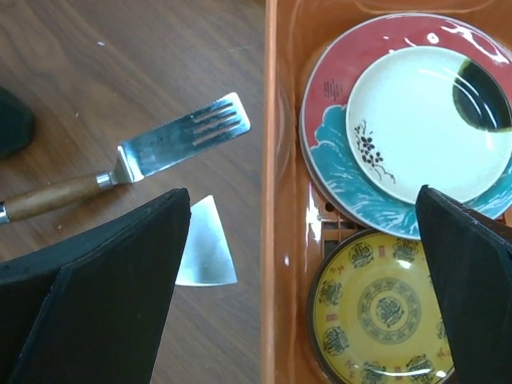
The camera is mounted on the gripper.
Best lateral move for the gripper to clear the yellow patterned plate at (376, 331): left.
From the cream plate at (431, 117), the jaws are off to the left as seen in the photo.
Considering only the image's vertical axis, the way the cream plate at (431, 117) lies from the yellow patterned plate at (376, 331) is up.
